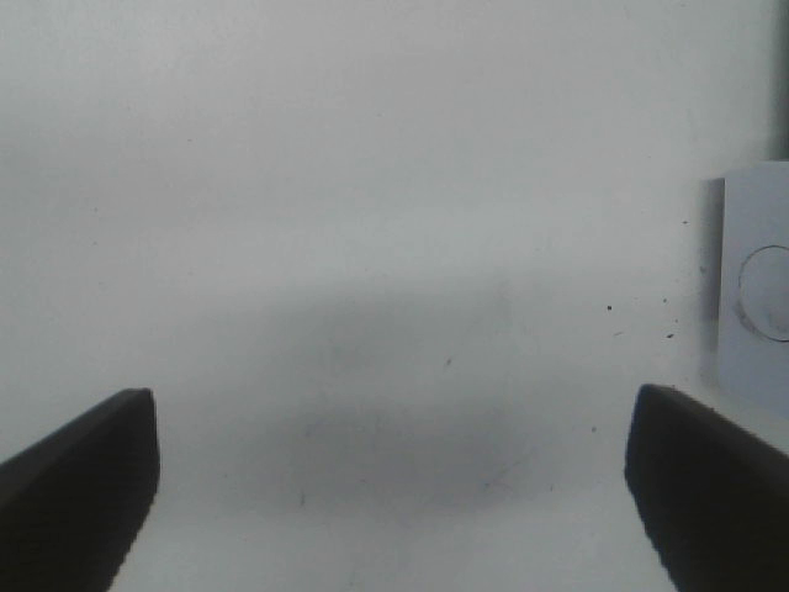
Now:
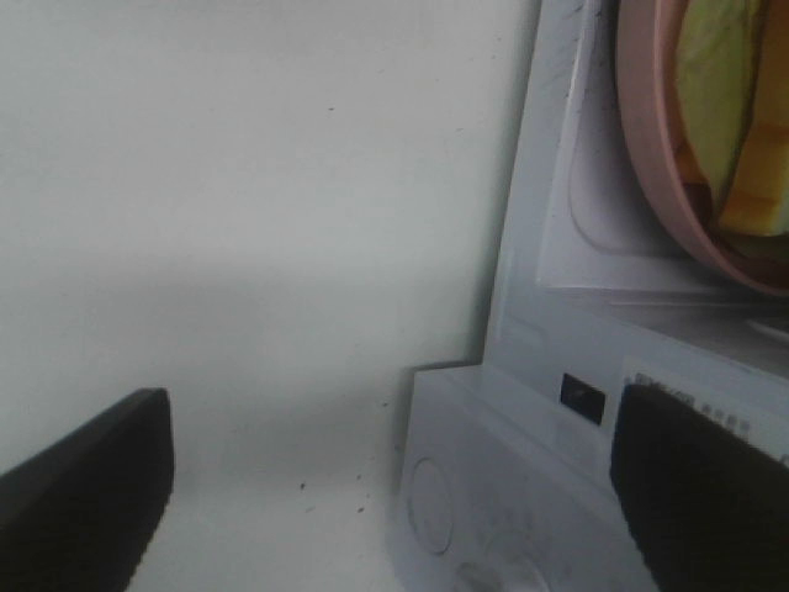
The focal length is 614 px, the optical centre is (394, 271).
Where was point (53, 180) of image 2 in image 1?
out of view
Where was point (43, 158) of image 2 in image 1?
out of view
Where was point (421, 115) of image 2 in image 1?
out of view
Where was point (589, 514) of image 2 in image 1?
out of view
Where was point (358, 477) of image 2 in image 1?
[665, 300]
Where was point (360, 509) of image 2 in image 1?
[670, 335]
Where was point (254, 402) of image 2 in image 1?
[557, 218]
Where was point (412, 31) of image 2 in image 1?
out of view
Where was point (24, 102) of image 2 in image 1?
out of view
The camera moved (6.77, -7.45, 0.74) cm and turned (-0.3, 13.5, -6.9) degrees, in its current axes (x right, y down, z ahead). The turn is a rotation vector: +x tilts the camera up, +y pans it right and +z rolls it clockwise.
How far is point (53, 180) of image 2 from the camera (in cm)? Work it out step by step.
Match in image 1: out of view, so can't triangulate
Depth ≈ 21.7 cm
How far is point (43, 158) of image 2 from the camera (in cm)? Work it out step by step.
Match in image 1: out of view, so can't triangulate
Depth ≈ 21.4 cm
